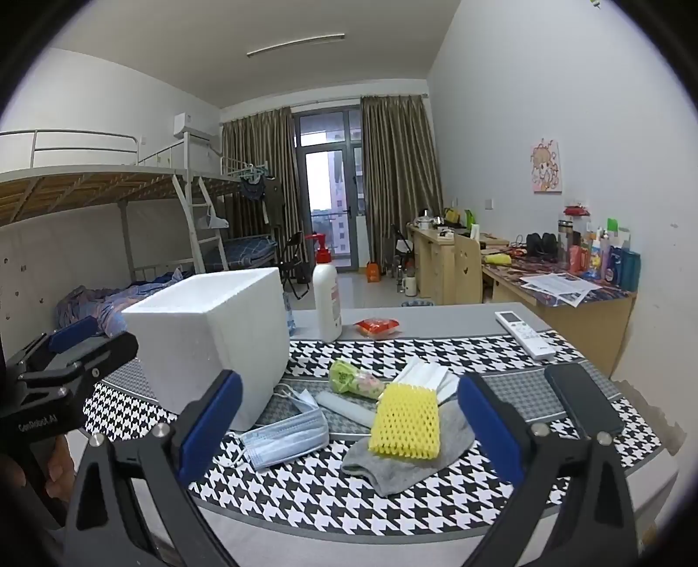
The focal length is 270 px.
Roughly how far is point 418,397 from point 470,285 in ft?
3.39

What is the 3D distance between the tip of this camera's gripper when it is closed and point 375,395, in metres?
0.22

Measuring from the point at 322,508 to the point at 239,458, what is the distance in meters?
0.11

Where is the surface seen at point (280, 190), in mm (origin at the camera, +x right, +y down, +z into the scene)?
(-1025, -1574, 3657)

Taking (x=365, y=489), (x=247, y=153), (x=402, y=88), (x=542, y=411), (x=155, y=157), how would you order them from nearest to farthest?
(x=365, y=489) → (x=542, y=411) → (x=155, y=157) → (x=402, y=88) → (x=247, y=153)

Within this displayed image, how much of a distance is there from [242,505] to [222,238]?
166.94 inches

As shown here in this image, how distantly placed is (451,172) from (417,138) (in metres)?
0.91

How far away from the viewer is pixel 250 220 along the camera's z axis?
391.2 centimetres

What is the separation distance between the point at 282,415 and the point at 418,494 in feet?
0.64

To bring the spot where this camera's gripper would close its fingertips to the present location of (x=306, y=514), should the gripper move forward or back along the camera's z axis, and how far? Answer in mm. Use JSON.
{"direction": "forward", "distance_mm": 50}

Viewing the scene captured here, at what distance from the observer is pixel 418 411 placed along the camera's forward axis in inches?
10.43

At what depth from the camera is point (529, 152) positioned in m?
1.22

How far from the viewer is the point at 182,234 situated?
9.567 ft

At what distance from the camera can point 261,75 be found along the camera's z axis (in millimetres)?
2662

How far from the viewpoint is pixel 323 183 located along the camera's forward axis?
3.88 meters

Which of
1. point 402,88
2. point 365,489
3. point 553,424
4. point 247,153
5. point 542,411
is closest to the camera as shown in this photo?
point 365,489

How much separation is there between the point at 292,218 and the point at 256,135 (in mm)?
1528

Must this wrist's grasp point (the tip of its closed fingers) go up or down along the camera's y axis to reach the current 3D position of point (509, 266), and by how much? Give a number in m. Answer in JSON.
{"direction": "up", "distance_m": 0.167}

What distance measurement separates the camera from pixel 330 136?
3.64 metres

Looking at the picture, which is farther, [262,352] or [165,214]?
[165,214]

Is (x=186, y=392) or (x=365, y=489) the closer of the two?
(x=365, y=489)

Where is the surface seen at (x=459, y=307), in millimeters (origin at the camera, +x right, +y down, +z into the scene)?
(265, 26, 610)

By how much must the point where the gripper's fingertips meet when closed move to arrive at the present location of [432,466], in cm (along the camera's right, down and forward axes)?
(8.0, 12.9, 8.5)

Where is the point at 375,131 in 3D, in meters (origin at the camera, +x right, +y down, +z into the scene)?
(0.378, -2.423, 3.369)

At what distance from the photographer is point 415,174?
353.6cm

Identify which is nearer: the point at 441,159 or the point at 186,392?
the point at 186,392

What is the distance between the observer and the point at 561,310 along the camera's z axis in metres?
0.59
